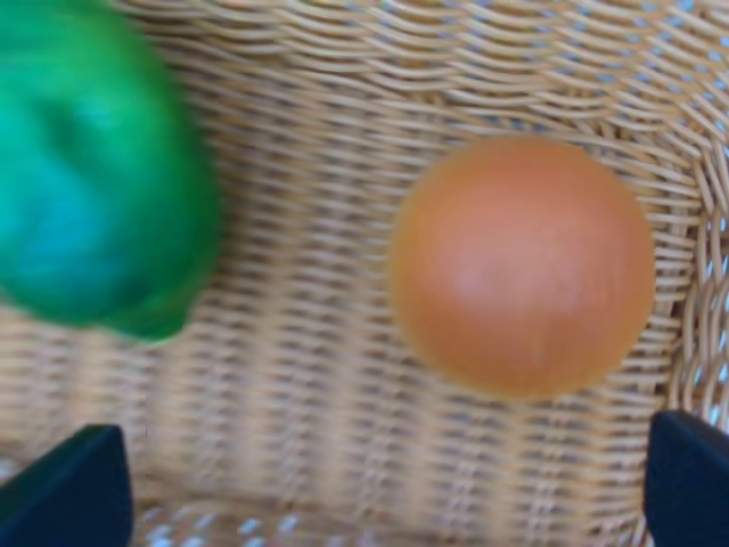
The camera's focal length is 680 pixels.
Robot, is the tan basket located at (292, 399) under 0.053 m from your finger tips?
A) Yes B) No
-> B
